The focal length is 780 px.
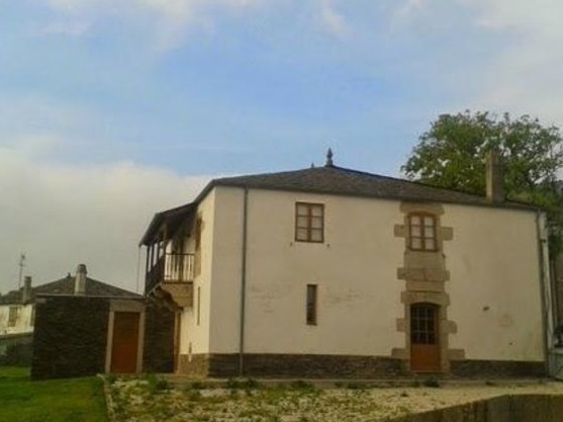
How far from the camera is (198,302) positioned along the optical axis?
2529 centimetres

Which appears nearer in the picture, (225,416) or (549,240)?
(225,416)

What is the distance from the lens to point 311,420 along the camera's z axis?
14.9 metres

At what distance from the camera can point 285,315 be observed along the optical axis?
23.7 metres

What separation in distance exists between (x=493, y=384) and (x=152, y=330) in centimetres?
1369

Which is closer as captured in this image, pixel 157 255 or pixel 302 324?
pixel 302 324

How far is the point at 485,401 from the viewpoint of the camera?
1080 cm

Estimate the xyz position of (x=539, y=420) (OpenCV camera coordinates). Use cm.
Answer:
(390, 316, 1165)

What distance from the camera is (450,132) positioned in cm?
3811

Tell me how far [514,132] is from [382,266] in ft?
52.3

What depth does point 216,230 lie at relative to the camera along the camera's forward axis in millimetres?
23710

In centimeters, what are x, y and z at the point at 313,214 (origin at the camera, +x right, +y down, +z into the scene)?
(103, 10, 2480)

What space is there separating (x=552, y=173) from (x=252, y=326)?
20.1m

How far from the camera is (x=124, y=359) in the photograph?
30.2 meters

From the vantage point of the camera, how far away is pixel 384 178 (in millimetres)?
28271

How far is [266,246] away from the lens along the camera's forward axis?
945 inches

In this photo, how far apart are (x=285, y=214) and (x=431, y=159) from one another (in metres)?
16.3

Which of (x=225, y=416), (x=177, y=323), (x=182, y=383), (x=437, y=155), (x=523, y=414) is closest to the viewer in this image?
(x=523, y=414)

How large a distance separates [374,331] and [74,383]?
9.25m

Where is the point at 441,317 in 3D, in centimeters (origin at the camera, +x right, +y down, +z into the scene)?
(519, 345, 2513)

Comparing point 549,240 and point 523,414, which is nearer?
point 523,414

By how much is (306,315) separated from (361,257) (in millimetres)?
2631

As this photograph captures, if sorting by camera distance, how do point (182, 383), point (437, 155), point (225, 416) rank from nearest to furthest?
point (225, 416)
point (182, 383)
point (437, 155)
